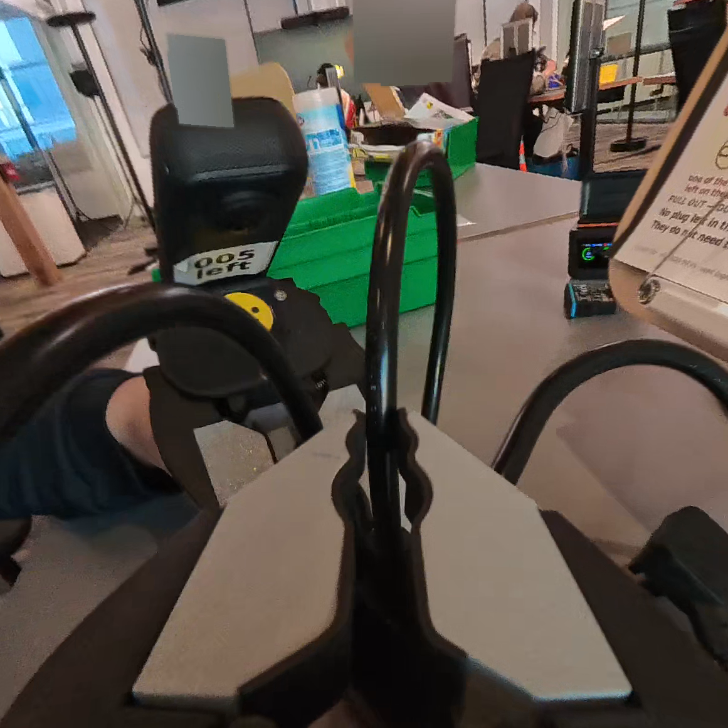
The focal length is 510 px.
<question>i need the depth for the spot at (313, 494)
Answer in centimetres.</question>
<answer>about 10 centimetres</answer>
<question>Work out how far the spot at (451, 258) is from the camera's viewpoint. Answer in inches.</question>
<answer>about 7 inches</answer>
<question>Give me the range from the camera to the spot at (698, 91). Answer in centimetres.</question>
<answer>about 30 centimetres</answer>
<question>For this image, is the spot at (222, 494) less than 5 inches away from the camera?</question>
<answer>no</answer>
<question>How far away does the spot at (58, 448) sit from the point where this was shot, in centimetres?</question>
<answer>about 31 centimetres</answer>
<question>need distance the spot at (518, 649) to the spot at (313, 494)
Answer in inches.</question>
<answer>about 2 inches</answer>
